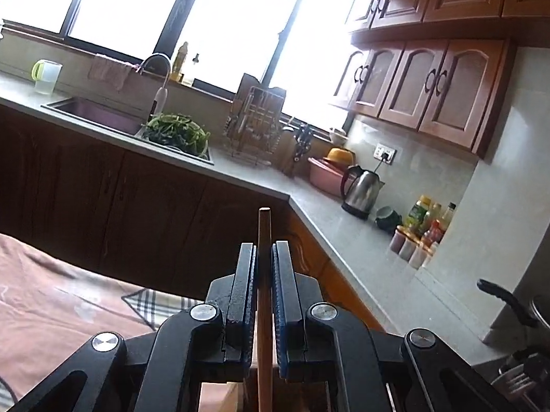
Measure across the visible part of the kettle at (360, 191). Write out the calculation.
Physical size ≈ 19.9 cm
Endpoints: (340, 182), (376, 199)
Apparent size = √((376 - 340)² + (199 - 182)²) = 40 px
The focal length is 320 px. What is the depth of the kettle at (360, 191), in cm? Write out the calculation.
Distance = focal length · physical size / apparent size = 320 · 19.9 / 40 = 159.2 cm
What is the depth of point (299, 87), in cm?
207.2
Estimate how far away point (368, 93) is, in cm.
155.6
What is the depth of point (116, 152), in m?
1.186
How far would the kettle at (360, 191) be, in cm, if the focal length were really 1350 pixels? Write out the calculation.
Distance = focal length · physical size / apparent size = 1350 · 19.9 / 40 = 671.6 cm
